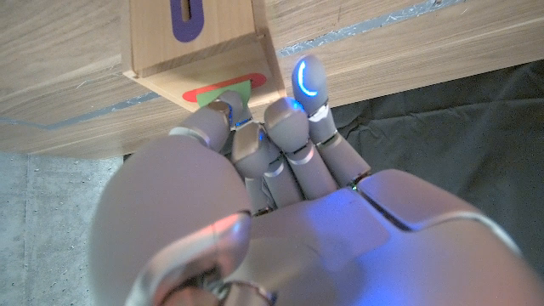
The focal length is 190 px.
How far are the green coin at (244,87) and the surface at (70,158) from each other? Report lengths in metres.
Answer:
0.737
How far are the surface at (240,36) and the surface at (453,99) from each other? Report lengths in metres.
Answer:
0.578
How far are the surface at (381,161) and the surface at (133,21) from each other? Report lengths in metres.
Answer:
0.523
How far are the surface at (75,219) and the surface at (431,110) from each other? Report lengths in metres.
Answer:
1.027
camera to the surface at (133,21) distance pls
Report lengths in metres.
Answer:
0.112
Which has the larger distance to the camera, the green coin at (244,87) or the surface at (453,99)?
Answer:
surface at (453,99)
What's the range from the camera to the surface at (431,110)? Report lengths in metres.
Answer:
0.459
